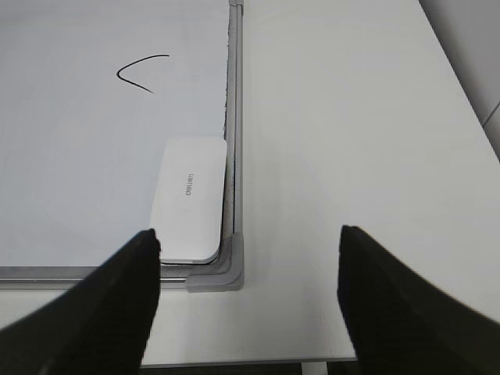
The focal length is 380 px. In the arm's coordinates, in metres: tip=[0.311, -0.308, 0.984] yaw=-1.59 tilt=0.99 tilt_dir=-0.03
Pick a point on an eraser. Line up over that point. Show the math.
Eraser: pixel (189, 199)
Going straight down, the gripper lands at: (238, 351)
Error right in the image ≈ -0.045 m
Error up in the image ≈ 0.126 m
Image right, in the arm's axes = (cos(yaw), sin(yaw)) = (cos(-1.59), sin(-1.59)) = (-0.019, -1.000)
Image up, in the arm's axes = (-sin(yaw), cos(yaw)) = (1.000, -0.019)
Move = error right * image right + error up * image up = -0.045 * (-0.019, -1.000) + 0.126 * (1.000, -0.019) = (0.127, 0.043) m
Target = tip + move = (0.311, -0.308) + (0.127, 0.043) = (0.438, -0.265) m
Length of the move = sqrt(0.127^2 + 0.043^2) = 0.134 m
Lined up already (within 0.02 m)? 0.134 >= 0.02, so no
